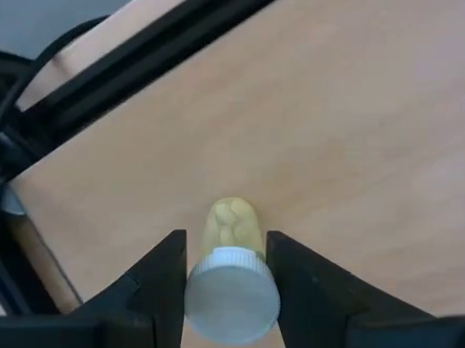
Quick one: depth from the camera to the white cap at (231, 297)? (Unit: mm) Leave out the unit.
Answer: 87
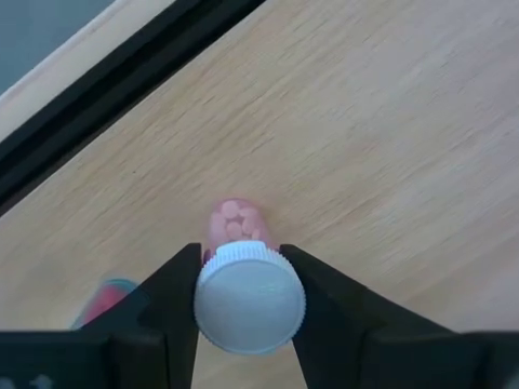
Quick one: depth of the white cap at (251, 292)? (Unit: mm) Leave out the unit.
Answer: 80
